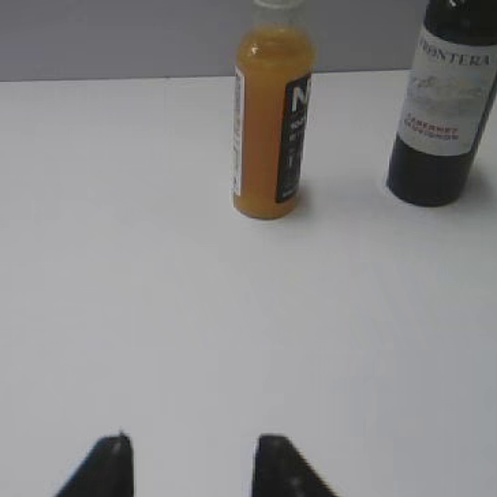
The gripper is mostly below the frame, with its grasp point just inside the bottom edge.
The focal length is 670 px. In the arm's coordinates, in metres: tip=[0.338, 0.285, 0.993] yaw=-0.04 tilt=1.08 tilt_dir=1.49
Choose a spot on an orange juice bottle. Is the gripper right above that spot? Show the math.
Orange juice bottle: pixel (272, 109)
Spot straight below the gripper: below the picture
Offset right in the picture ≈ 0.067 m
Offset up in the picture ≈ 0.338 m
Picture right, in the arm's axes = (cos(yaw), sin(yaw)) = (cos(-0.04), sin(-0.04)) = (0.999, -0.040)
Picture up, in the arm's axes = (-sin(yaw), cos(yaw)) = (0.040, 0.999)
Move = offset right × picture right + offset up × picture up = 0.067 × (0.999, -0.040) + 0.338 × (0.040, 0.999) = (0.080, 0.335) m
New position = tip + move = (0.338, 0.285) + (0.080, 0.335) = (0.418, 0.620) m
Distance to move = √(0.080² + 0.335²) = 0.344 m
Lined up (within 0.02 m)? 0.344 ≥ 0.02, so no
